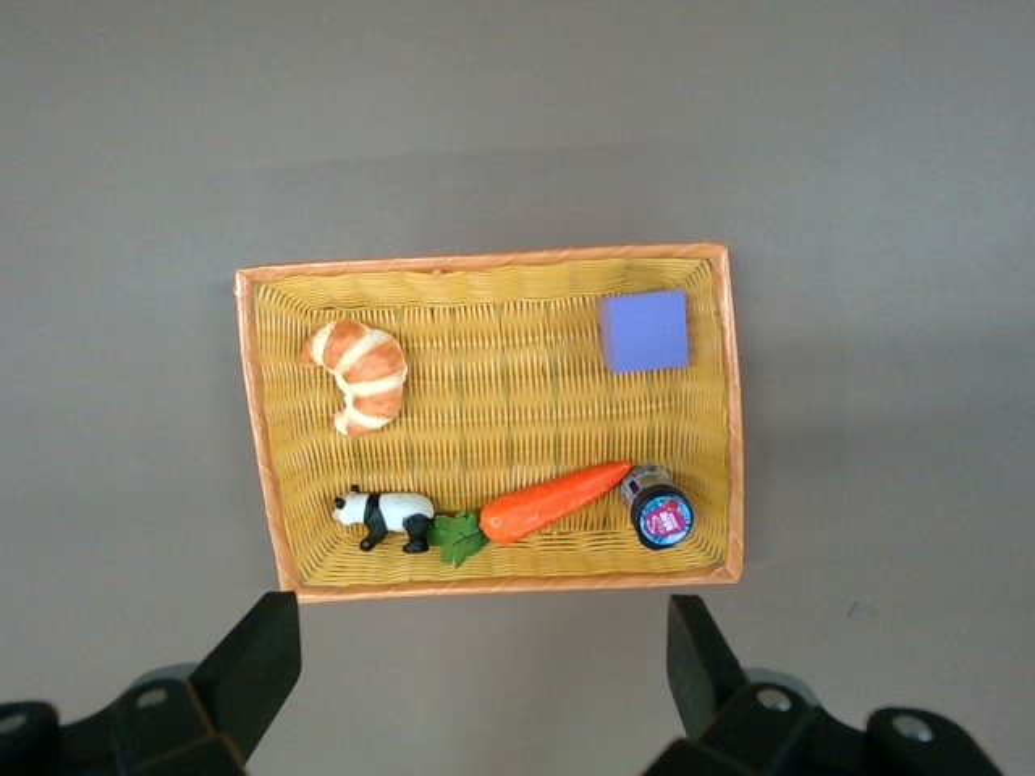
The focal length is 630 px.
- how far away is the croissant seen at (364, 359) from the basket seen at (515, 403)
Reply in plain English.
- The vector from the basket seen at (515, 403) to the croissant seen at (364, 359) has a length of 0.14 metres.
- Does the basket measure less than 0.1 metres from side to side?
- no
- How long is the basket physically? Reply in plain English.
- Based on the photo, the length of the basket is estimated at 0.40 metres.
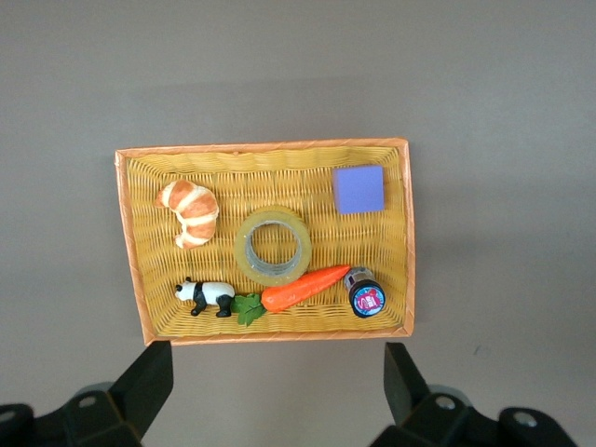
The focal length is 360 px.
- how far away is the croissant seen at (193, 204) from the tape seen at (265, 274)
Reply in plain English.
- The vector from the tape seen at (265, 274) to the croissant seen at (193, 204) has a length of 0.14 metres.
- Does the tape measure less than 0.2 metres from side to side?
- yes
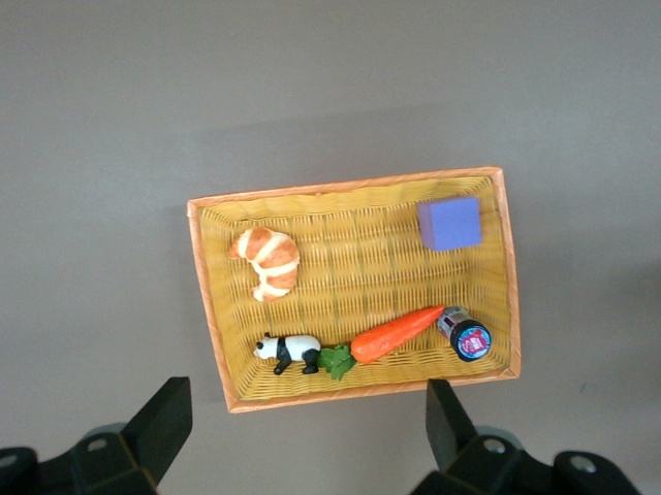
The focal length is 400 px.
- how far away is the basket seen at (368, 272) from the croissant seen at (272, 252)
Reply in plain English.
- The vector from the croissant seen at (272, 252) to the basket seen at (368, 272) has a length of 0.14 metres.
